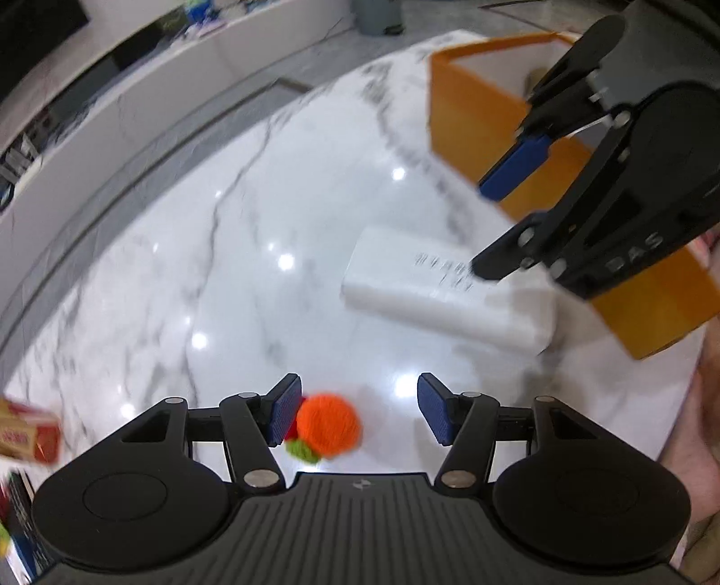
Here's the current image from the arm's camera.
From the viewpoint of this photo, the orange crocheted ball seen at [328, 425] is 193mm away.
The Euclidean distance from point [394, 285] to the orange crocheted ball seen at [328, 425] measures 102mm.
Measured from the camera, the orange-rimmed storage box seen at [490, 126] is 206mm away.
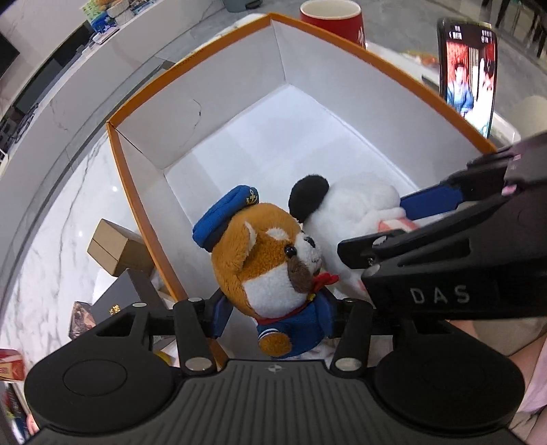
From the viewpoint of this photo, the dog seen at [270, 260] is 115mm away.
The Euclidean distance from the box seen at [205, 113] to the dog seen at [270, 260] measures 187mm.
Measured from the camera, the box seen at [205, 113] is 231mm away.
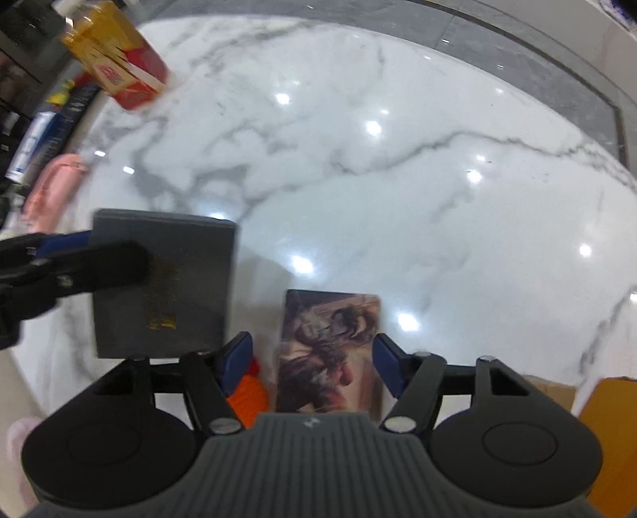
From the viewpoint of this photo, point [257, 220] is 220mm away.
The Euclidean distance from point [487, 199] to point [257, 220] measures 176mm.
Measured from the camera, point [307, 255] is 207mm away.
